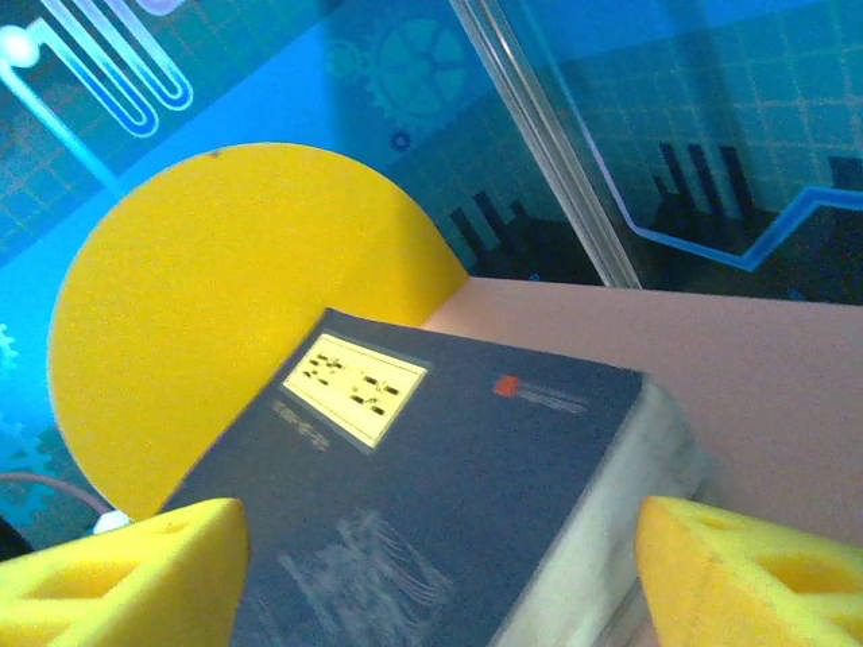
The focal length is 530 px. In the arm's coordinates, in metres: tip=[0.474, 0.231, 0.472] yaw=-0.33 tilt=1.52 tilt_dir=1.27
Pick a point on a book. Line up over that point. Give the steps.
Book: pixel (441, 488)
Going straight down, the gripper lands at: (498, 588)
Offset right in the picture ≈ -0.012 m
Offset up in the picture ≈ 0.031 m
Picture right, in the arm's axes = (cos(yaw), sin(yaw)) = (cos(-0.33), sin(-0.33)) = (0.946, -0.324)
Picture up, in the arm's axes = (-sin(yaw), cos(yaw)) = (0.324, 0.946)
Move = offset right * picture right + offset up * picture up = -0.012 * (0.946, -0.324) + 0.031 * (0.324, 0.946) = (-0.001, 0.033) m
New position = tip + move = (0.474, 0.231) + (-0.001, 0.033) = (0.473, 0.264) m
Length of the move = sqrt((-0.001)^2 + 0.033^2) = 0.033 m
Already lined up (within 0.02 m)? 0.033 >= 0.02, so no
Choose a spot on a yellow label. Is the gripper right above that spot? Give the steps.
Yellow label: pixel (355, 384)
Going straight down, the gripper lands at: (498, 588)
Offset right in the picture ≈ -0.046 m
Offset up in the picture ≈ 0.095 m
Picture right, in the arm's axes = (cos(yaw), sin(yaw)) = (cos(-0.33), sin(-0.33)) = (0.946, -0.324)
Picture up, in the arm's axes = (-sin(yaw), cos(yaw)) = (0.324, 0.946)
Move = offset right * picture right + offset up * picture up = -0.046 * (0.946, -0.324) + 0.095 * (0.324, 0.946) = (-0.013, 0.105) m
New position = tip + move = (0.474, 0.231) + (-0.013, 0.105) = (0.461, 0.336) m
Length of the move = sqrt((-0.013)^2 + 0.105^2) = 0.106 m
Lined up (within 0.02 m)? 0.106 >= 0.02, so no
